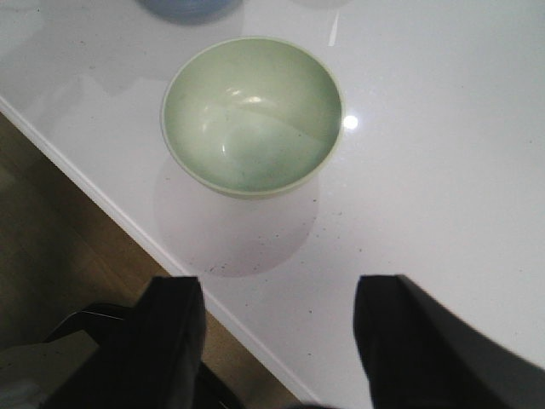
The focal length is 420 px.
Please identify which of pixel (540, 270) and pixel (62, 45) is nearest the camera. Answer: pixel (540, 270)
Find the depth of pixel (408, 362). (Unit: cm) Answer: 8.4 cm
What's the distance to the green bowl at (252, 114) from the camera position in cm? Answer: 35.7 cm
